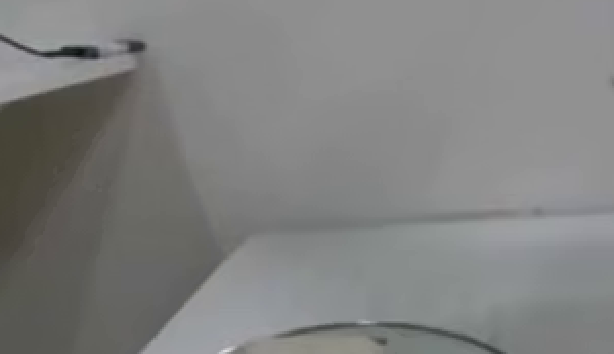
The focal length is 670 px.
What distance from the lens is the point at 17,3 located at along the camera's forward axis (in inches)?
31.11

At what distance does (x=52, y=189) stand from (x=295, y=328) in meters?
0.427

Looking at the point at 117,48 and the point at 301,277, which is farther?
the point at 117,48

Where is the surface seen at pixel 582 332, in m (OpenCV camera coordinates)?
(0.201, 0.113, 0.462)

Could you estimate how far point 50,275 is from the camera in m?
0.871

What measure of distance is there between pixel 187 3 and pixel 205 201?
0.707 feet

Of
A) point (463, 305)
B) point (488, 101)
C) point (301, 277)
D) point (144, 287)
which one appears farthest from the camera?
point (144, 287)

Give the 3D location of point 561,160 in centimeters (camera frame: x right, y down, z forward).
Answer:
(26.7, -1.8, 68.4)

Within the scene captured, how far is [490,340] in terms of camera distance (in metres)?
0.474

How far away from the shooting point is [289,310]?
0.574 m

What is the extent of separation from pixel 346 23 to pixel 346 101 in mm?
79

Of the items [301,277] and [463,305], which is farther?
[301,277]

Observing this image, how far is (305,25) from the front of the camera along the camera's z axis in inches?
28.16

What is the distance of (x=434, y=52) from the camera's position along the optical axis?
0.688 meters

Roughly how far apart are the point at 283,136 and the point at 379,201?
127 mm

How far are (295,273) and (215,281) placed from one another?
78 mm

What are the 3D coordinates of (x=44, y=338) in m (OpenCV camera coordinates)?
(-0.339, 0.212, 0.901)

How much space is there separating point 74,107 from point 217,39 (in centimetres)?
18.9

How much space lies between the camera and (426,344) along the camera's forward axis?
474mm

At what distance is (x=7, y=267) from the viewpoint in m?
0.883

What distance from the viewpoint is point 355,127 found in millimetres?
731

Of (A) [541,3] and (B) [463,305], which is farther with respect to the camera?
(A) [541,3]

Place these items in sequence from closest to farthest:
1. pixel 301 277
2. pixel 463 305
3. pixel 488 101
pixel 463 305, pixel 301 277, pixel 488 101
